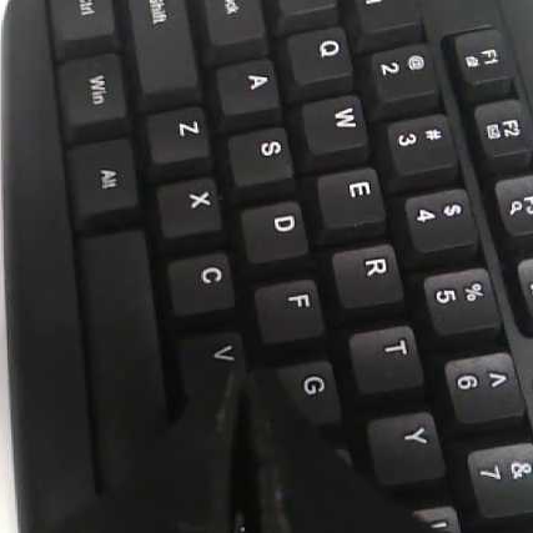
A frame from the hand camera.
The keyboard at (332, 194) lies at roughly 14.7cm from the camera.
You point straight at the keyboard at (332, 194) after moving 2.3cm to the right and 4.1cm up.
